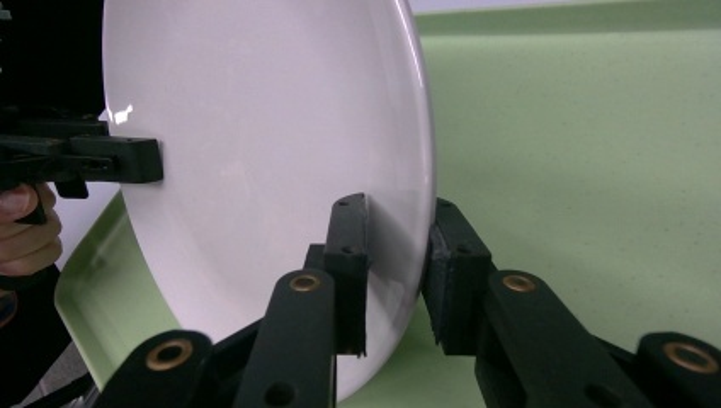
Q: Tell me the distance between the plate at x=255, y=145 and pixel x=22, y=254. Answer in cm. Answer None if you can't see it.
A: About 17.7 cm.
